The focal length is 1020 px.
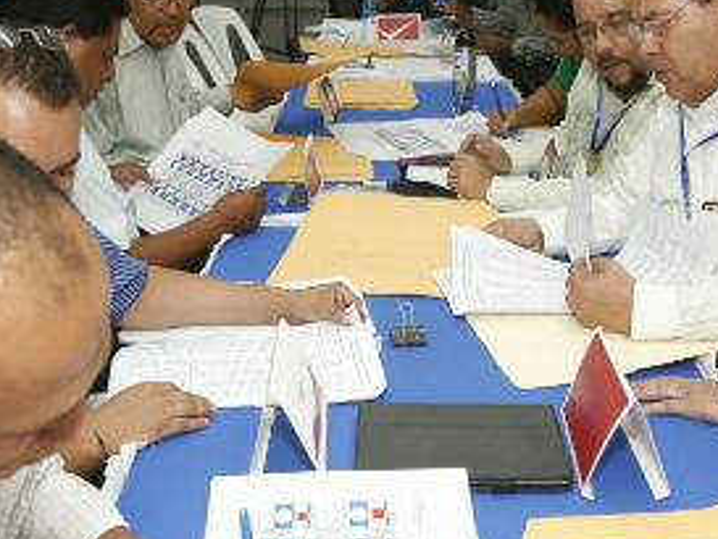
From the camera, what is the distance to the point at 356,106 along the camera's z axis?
11.7 ft

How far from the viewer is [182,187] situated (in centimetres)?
248

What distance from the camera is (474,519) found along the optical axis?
3.67ft

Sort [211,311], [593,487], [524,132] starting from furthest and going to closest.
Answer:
[524,132] > [211,311] > [593,487]

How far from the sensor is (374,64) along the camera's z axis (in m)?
4.40

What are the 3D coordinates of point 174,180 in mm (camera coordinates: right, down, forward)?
(-448, -216, 2498)

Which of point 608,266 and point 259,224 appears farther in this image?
point 259,224

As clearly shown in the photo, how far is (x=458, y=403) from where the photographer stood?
1379mm

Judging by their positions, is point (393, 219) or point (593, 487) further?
point (393, 219)

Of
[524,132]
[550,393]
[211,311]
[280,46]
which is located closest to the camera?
[550,393]

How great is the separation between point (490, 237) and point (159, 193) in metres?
0.90

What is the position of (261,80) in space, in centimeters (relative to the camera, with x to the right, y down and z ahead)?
(-29, -57, 311)

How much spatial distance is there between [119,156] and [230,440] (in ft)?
5.56

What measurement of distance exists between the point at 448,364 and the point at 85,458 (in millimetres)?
549

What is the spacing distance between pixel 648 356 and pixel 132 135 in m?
1.79

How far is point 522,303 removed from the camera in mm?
1708

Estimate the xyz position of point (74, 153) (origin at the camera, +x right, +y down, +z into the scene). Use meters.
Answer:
(-0.38, -0.15, 1.36)

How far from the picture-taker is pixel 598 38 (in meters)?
2.34

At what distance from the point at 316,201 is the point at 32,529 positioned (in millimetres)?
1346

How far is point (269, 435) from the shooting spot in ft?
4.26

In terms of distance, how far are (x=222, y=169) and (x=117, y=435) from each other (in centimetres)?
134

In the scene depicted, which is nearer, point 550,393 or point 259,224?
point 550,393

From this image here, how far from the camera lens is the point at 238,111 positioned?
3.53 m
